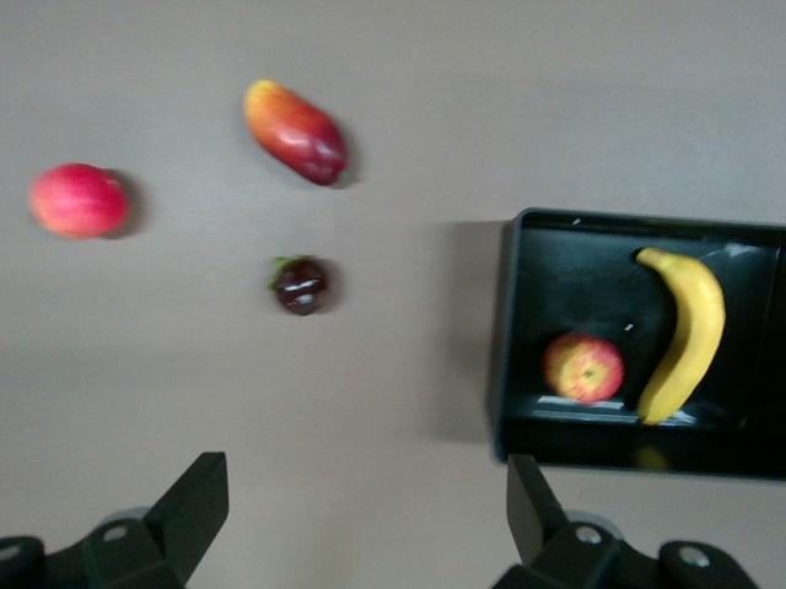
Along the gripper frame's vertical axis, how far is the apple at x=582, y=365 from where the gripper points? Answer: down 2.9 cm
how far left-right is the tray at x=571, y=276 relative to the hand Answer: right 20.1 cm
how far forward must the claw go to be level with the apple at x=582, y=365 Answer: 30.4 cm
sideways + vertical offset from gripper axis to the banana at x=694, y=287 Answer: right 31.1 cm, up 4.7 cm
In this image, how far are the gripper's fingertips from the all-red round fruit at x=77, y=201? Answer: 44.3 cm
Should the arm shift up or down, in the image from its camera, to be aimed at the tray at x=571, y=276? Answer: up
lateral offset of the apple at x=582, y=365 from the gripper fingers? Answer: right 19.3 cm
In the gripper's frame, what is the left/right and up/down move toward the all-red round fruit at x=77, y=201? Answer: left 29.7 cm, up 13.1 cm
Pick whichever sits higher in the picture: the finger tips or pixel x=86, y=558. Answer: the finger tips
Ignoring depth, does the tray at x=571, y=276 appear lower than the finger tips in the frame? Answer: no
